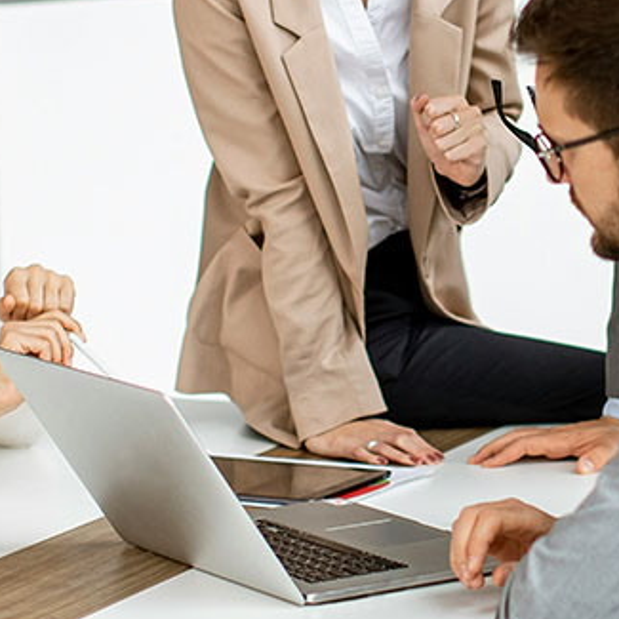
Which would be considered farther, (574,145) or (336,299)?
(336,299)

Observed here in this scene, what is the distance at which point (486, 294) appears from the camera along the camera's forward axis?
16.9ft

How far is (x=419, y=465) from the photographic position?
8.02ft

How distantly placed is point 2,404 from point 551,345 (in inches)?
31.8

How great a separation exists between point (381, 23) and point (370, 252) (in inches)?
12.5

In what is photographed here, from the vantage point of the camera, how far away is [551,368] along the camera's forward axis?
106 inches

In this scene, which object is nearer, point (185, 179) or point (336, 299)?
point (336, 299)

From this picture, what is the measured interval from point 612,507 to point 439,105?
0.97 metres

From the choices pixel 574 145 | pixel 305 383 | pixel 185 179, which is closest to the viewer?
pixel 574 145

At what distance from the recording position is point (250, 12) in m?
2.62

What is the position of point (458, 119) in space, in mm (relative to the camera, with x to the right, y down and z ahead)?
(185, -237, 2515)

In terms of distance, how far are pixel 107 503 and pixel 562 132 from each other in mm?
653

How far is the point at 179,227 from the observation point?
4.53m

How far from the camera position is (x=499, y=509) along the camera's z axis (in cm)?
195

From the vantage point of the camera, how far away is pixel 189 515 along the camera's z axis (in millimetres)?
2000

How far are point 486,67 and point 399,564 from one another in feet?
3.30

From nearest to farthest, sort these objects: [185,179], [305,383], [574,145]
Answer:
[574,145], [305,383], [185,179]

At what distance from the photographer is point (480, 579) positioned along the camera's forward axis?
6.36 feet

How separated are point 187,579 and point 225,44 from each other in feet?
2.83

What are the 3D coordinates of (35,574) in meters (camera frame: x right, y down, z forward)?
(-0.28, 0.27, 2.08)

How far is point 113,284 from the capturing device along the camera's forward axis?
4.39 m

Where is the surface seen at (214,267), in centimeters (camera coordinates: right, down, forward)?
(-13, -6, 272)
